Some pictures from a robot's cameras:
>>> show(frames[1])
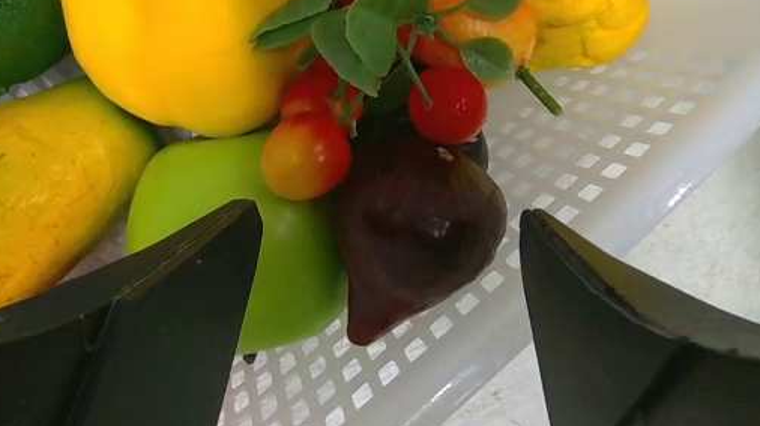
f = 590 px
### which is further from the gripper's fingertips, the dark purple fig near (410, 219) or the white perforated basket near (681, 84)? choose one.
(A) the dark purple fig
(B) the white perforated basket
B

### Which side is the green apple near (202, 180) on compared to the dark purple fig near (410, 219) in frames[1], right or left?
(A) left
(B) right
A

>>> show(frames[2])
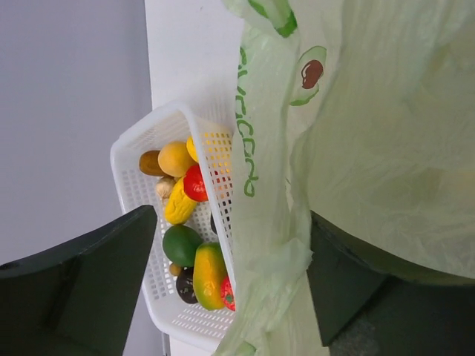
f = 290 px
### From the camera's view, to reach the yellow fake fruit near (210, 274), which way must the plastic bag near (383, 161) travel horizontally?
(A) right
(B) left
B

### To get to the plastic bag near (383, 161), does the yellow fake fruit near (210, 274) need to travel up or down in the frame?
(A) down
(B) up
B

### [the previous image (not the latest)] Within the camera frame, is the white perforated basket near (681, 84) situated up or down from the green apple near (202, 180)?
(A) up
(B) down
A

